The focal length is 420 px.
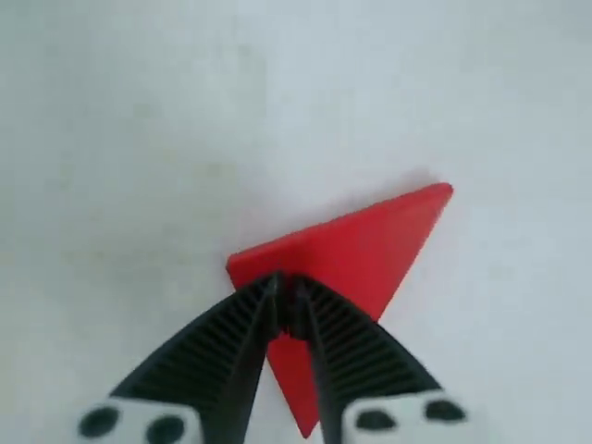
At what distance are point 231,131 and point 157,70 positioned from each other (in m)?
0.023

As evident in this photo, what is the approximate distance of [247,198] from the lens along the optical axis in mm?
116

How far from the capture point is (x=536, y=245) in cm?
12.0

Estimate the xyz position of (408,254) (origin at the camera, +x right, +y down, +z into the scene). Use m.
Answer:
(0.029, 0.009, 0.119)

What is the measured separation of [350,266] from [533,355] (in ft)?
0.217

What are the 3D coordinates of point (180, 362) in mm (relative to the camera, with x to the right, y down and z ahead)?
(-27, 30, 90)

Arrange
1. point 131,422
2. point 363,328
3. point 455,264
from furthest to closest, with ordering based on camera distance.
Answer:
point 455,264, point 363,328, point 131,422

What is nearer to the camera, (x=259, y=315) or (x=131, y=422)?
(x=131, y=422)

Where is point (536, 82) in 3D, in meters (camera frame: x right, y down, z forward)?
(0.058, -0.035, 0.105)

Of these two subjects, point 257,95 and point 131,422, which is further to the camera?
point 257,95

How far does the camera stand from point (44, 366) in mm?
133

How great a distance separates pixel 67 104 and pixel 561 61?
0.124 meters

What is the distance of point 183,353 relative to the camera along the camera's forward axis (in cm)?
9.2

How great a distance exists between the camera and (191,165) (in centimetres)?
11.0

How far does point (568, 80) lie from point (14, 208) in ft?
0.491

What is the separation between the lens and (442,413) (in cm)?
7.7

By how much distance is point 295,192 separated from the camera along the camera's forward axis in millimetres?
112

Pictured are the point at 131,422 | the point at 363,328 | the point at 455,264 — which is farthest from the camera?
the point at 455,264

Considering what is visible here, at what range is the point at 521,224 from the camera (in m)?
0.117

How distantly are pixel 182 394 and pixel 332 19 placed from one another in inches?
3.58

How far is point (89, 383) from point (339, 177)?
104 mm

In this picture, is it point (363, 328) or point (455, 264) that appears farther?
point (455, 264)

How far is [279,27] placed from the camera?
0.335 feet
